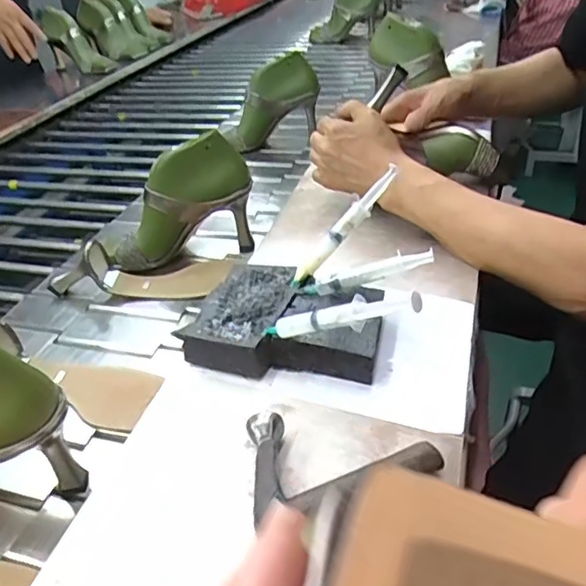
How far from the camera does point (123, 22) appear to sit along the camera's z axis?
1769 millimetres

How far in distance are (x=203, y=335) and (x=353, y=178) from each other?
0.293 metres

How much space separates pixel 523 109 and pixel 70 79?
1.329 meters

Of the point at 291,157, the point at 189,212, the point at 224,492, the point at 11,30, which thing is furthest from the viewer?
the point at 11,30

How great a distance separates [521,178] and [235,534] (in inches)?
99.39

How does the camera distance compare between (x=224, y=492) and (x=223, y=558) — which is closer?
(x=223, y=558)

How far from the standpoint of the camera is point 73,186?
1041 millimetres

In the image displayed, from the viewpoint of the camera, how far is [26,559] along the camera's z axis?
443 millimetres

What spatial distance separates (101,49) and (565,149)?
1.804m

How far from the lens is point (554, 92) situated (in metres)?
0.872

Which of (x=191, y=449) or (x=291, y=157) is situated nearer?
(x=191, y=449)

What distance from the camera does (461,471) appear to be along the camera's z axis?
0.410 m

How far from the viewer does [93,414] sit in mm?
558

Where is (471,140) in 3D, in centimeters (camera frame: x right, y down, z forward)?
(22.1, -18.9, 72.8)

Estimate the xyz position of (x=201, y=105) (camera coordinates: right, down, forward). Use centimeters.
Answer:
(-21.6, -44.3, 139.0)

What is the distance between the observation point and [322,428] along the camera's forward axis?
451 millimetres

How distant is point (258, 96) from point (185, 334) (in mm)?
667

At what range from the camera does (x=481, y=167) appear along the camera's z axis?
74.8 centimetres

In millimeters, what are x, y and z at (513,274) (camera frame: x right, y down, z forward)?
(221, -18, 588)

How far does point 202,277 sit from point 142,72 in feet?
4.077

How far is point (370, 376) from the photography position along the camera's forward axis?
48.1 centimetres

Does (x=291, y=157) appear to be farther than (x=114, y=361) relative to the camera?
Yes

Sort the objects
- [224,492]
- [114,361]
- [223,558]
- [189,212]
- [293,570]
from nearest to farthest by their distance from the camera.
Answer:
[293,570]
[223,558]
[224,492]
[114,361]
[189,212]
